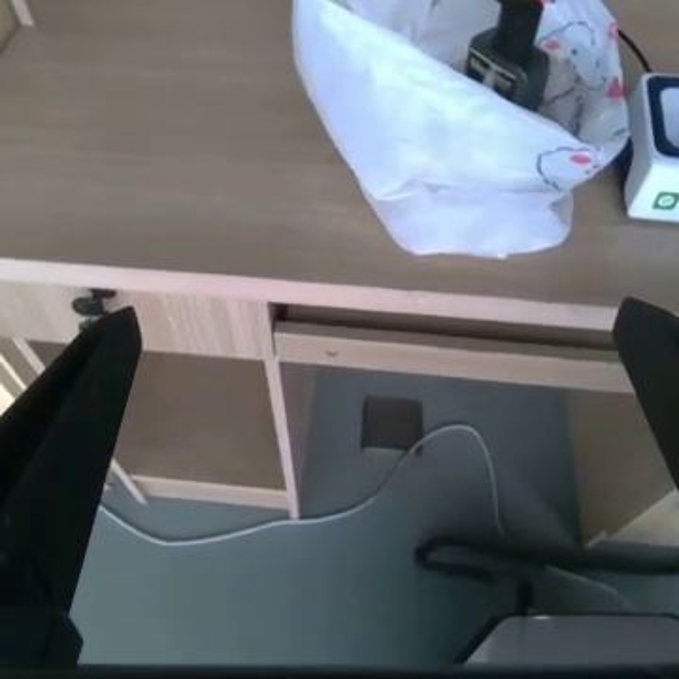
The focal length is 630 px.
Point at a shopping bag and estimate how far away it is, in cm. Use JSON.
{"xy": [440, 131], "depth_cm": 41.2}
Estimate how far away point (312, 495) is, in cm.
112.2
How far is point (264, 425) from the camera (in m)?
1.075
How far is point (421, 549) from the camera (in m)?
1.062
